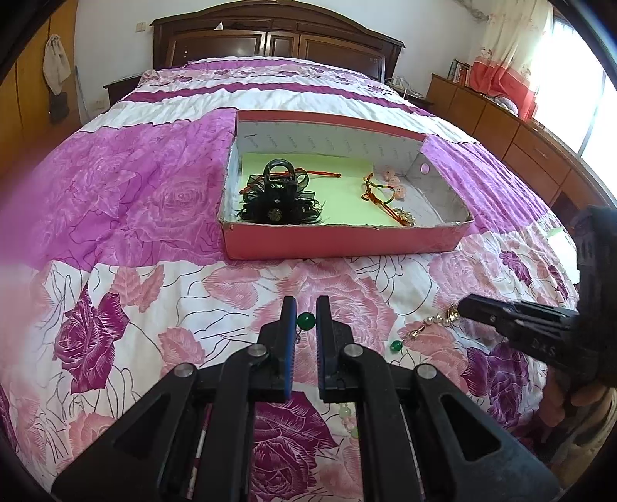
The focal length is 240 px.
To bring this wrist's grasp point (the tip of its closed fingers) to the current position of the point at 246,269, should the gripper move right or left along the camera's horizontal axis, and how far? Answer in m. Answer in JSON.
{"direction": "left", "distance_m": 0.049}

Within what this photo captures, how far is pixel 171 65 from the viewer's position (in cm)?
112.8

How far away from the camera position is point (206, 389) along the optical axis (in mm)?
62

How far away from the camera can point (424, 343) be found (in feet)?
0.557

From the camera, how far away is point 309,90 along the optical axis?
733mm

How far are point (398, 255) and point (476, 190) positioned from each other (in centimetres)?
33.9

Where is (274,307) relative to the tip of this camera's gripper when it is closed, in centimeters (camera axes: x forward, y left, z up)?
(4.7, 2.3, -1.2)

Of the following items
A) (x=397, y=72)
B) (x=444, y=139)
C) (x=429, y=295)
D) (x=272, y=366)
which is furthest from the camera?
(x=397, y=72)

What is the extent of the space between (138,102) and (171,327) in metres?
0.796

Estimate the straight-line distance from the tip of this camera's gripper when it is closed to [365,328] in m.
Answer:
0.077

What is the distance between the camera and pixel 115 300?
0.147 metres

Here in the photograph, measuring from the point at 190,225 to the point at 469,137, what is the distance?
3.523 feet

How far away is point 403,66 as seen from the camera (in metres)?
1.551

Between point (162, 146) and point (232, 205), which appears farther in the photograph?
point (162, 146)

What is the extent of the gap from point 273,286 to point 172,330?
0.088 metres

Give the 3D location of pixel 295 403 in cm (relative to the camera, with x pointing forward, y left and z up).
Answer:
(12.8, 0.6, -10.0)

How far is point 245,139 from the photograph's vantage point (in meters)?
0.273

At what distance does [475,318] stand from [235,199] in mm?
269

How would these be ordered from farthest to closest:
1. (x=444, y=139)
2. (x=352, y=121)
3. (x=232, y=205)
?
(x=444, y=139), (x=352, y=121), (x=232, y=205)

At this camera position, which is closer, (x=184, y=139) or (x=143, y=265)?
(x=143, y=265)

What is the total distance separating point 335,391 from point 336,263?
157 mm

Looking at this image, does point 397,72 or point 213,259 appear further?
point 397,72

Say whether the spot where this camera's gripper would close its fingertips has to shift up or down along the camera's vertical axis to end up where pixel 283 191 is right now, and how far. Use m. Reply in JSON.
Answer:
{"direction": "up", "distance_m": 0.088}

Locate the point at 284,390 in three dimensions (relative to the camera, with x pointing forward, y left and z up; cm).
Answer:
(6.6, 0.7, -4.6)

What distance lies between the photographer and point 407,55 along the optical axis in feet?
4.807

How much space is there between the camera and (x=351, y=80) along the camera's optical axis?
1119mm

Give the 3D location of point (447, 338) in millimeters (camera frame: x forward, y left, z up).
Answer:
(170, -126, -81)
